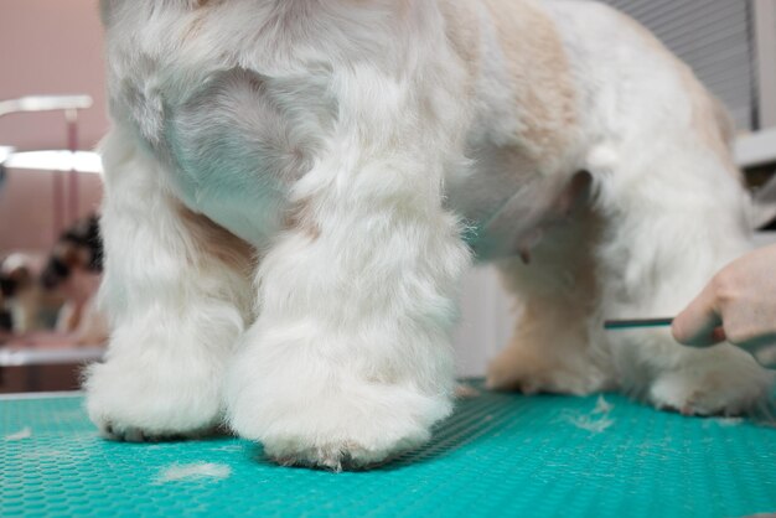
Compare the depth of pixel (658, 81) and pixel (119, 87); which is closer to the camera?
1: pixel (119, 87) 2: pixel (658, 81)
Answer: 1
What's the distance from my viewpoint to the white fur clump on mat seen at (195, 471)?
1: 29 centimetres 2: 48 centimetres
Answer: 2
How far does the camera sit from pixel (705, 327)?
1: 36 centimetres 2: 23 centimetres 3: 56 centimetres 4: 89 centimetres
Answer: 3
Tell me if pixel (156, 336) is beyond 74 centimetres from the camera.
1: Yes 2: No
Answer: 2
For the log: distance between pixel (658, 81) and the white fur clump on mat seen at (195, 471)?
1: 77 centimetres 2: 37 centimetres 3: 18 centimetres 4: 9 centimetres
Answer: 2
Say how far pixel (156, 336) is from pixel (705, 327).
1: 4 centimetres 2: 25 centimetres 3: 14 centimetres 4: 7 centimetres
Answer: 2
